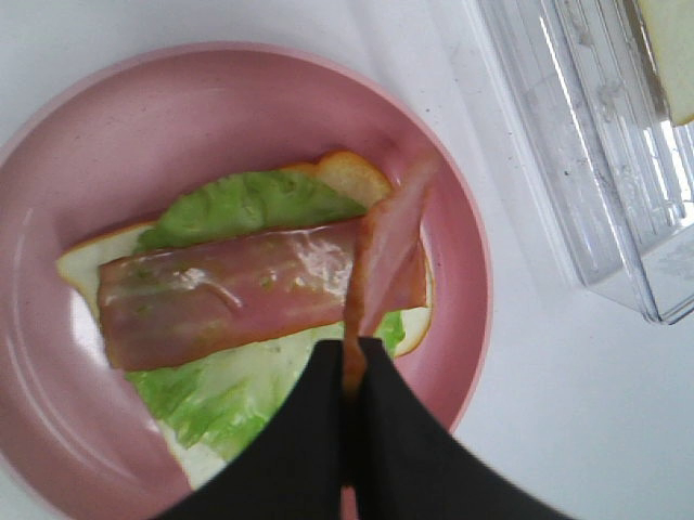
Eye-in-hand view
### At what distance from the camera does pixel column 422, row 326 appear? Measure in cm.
It's about 24.0 centimetres away.

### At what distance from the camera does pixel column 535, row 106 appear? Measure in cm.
It's about 27.5 centimetres away.

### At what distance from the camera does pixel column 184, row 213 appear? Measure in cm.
It's about 20.0 centimetres away.

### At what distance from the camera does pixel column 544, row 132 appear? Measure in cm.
It's about 27.8 centimetres away.

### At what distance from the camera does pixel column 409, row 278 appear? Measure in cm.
It's about 22.3 centimetres away.

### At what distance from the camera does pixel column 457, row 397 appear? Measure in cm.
It's about 24.7 centimetres away.

